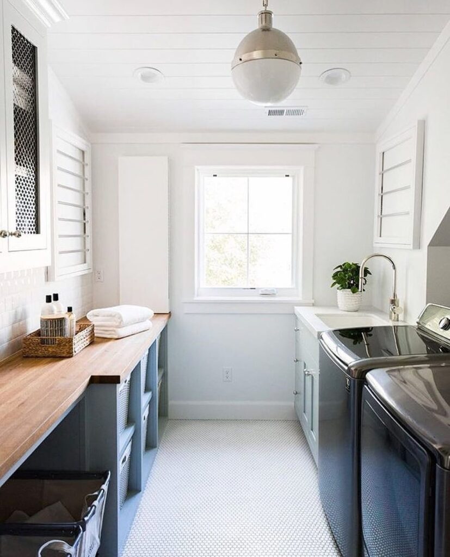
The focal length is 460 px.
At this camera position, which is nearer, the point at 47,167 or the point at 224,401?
the point at 47,167

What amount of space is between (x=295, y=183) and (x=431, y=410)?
95.7 inches

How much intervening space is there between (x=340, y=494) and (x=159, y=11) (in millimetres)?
2232

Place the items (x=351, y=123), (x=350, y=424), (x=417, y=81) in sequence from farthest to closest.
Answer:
(x=351, y=123) → (x=417, y=81) → (x=350, y=424)

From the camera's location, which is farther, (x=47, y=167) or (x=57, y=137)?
(x=57, y=137)

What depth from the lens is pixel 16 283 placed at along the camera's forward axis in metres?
2.22

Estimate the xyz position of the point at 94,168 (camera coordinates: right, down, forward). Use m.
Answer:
(-0.92, -0.77, 3.27)

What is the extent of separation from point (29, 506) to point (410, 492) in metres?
1.39

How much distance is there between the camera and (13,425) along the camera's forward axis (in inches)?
53.6

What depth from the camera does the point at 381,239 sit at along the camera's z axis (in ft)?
10.1

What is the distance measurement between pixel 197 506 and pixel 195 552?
1.16ft

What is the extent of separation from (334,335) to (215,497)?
1.09 metres

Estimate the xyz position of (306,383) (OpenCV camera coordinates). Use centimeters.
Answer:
(51, 66, 292)

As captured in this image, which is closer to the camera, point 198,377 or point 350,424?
point 350,424

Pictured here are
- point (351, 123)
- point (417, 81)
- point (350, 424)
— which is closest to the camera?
point (350, 424)

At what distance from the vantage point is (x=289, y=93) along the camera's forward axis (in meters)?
1.75

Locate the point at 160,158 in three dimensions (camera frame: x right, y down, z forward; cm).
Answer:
(-45, -83, 323)

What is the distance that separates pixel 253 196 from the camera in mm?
3434

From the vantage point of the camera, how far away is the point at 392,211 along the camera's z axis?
292cm

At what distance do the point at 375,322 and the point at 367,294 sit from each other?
448 mm

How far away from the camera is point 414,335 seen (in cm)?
216

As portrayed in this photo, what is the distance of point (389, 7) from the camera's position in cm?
204

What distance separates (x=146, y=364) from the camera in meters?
2.70
